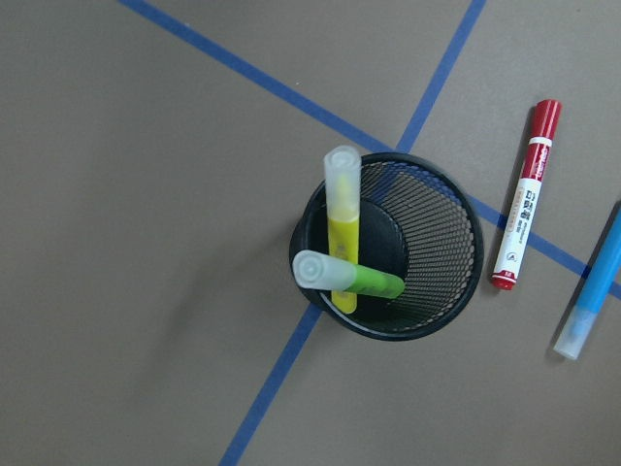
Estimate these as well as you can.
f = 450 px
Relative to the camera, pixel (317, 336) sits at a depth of 294 mm.
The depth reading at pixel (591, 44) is 347 mm.
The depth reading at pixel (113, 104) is 290 mm.
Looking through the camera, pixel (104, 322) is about 276 mm away.
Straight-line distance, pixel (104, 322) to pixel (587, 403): 333 mm.
